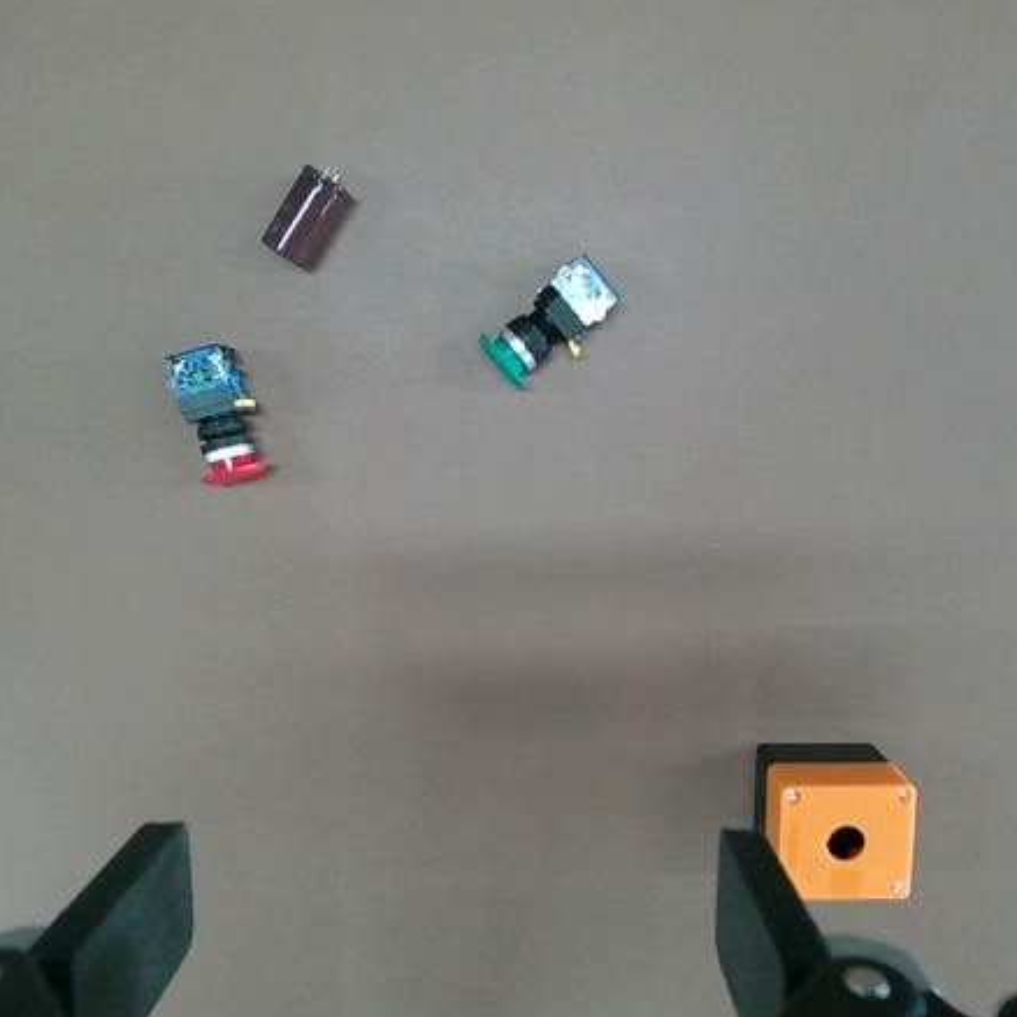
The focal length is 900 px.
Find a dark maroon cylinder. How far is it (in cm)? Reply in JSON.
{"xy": [312, 214], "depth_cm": 50.8}
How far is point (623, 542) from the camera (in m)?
0.555
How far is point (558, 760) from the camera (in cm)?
57.7
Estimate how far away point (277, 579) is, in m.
0.564
